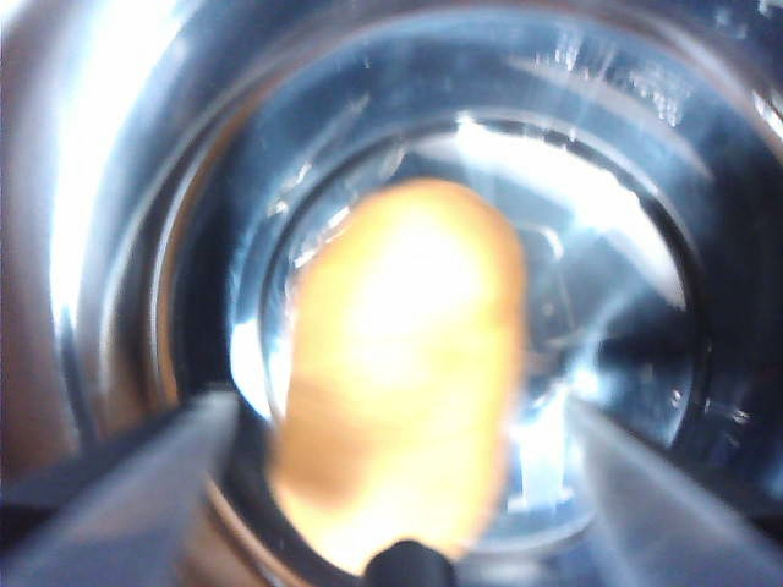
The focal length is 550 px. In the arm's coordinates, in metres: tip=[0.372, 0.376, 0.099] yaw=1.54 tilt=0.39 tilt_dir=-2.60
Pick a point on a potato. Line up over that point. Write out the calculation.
Potato: pixel (399, 367)
Going straight down, the gripper lands at: (400, 398)
Error right in the picture: about 0.004 m
Error up in the picture: about 0.011 m
Picture right, in the arm's axes = (cos(yaw), sin(yaw)) = (cos(1.54), sin(1.54)) = (0.031, 1.000)
Picture up, in the arm's axes = (-sin(yaw), cos(yaw)) = (-1.000, 0.031)
Move = error right * picture right + error up * picture up = 0.004 * (0.031, 1.000) + 0.011 * (-1.000, 0.031) = (-0.011, 0.004) m
Target = tip + move = (0.372, 0.376) + (-0.011, 0.004) = (0.361, 0.380) m
Length of the move = sqrt((-0.011)^2 + 0.004^2) = 0.012 m
Lined up already (within 0.02 m)? 0.012 < 0.02, so yes
